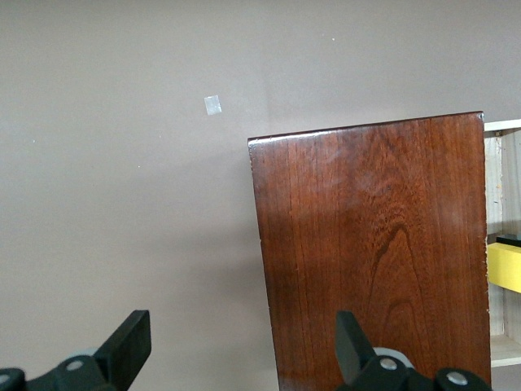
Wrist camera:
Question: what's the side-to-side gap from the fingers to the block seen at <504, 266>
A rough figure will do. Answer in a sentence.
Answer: With respect to the gripper tips, the lateral displacement of the block seen at <504, 266> is 0.32 m right.

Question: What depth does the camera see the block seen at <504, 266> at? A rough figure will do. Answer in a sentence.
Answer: The range from the camera to the block seen at <504, 266> is 0.40 m.

